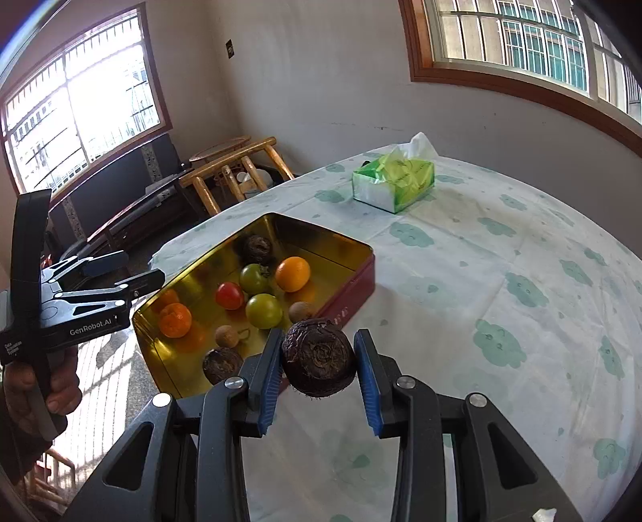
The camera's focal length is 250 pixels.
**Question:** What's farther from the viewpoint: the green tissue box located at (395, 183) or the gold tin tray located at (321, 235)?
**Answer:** green tissue box

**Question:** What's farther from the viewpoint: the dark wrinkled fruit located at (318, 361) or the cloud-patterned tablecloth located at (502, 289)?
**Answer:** cloud-patterned tablecloth

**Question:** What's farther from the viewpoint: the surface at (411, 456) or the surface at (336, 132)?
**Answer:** surface at (336, 132)

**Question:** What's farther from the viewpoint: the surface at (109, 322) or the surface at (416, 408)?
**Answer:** surface at (109, 322)

